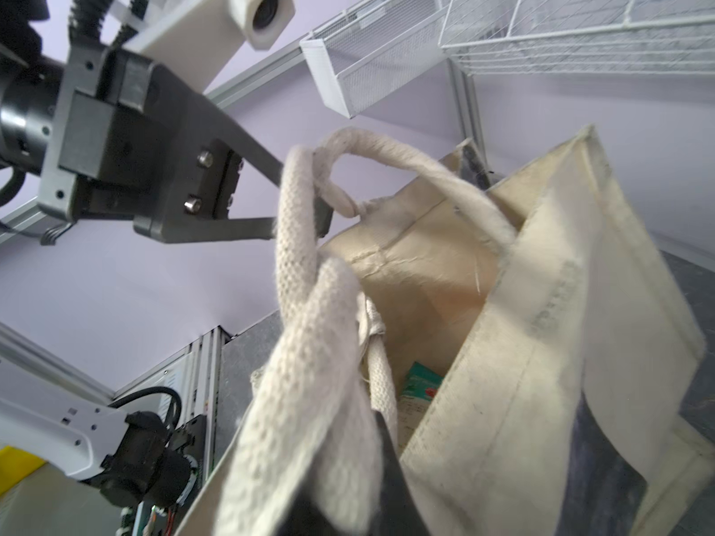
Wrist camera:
- the spot at pixel 366,428 depth from viewpoint: 7.0 centimetres
- depth order the spot at pixel 162,52 vs the spot at pixel 187,463 - farther: The spot at pixel 187,463
- the spot at pixel 480,412–the spot at pixel 422,24 distance: 47.4 centimetres
- the spot at pixel 109,91 distance from the spot at pixel 162,52: 3.9 centimetres
- estimated depth of the spot at pixel 422,24: 41.4 centimetres
